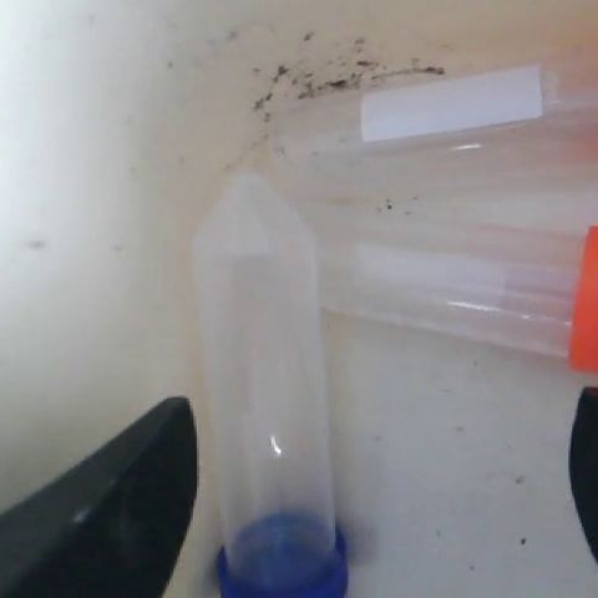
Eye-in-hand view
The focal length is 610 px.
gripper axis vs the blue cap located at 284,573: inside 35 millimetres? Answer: No
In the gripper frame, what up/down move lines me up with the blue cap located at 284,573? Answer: Move the gripper 60 millimetres down.
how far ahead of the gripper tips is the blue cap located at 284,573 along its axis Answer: The blue cap located at 284,573 is 25 millimetres ahead.
